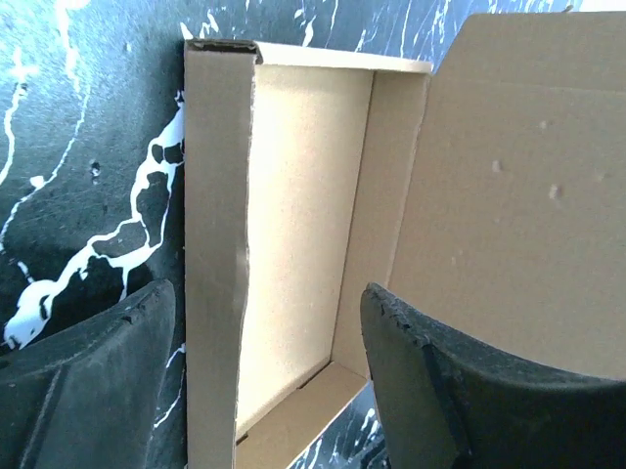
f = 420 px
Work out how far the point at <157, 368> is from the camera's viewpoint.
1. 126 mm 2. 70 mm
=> 1.
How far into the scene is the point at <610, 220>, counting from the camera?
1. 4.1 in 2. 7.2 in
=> 2.
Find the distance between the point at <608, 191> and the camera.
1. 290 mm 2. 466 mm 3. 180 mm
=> 3.
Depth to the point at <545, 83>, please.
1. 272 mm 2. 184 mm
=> 2.
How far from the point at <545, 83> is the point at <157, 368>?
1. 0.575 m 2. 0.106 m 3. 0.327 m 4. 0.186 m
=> 4.
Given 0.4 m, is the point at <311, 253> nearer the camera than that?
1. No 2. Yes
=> 2.
